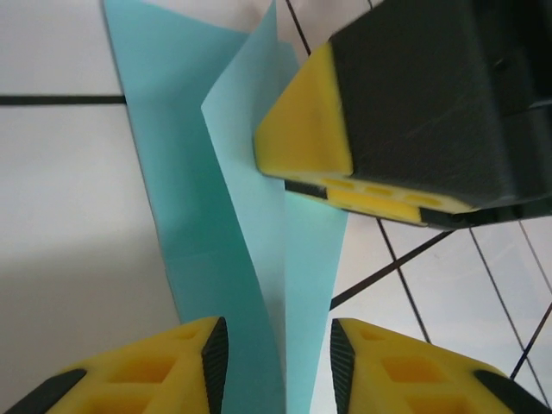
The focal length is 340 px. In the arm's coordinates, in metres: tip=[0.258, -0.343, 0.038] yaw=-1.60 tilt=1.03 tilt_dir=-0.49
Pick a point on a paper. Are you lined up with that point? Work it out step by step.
Paper: pixel (199, 216)
Spot straight below the gripper: (228, 337)
Offset right in the picture ≈ -0.014 m
Offset up in the picture ≈ 0.041 m
Picture right, in the arm's axes = (cos(yaw), sin(yaw)) = (cos(-1.60), sin(-1.60)) = (-0.029, -1.000)
Picture up, in the arm's axes = (-sin(yaw), cos(yaw)) = (1.000, -0.029)
Move = offset right · picture right + offset up · picture up = -0.014 · (-0.029, -1.000) + 0.041 · (1.000, -0.029) = (0.041, 0.013) m
Goal = tip + move = (0.258, -0.343) + (0.041, 0.013) = (0.299, -0.330) m
Length of the move = √(0.041² + 0.013²) = 0.043 m
Lined up (within 0.02 m)? 0.043 ≥ 0.02, so no
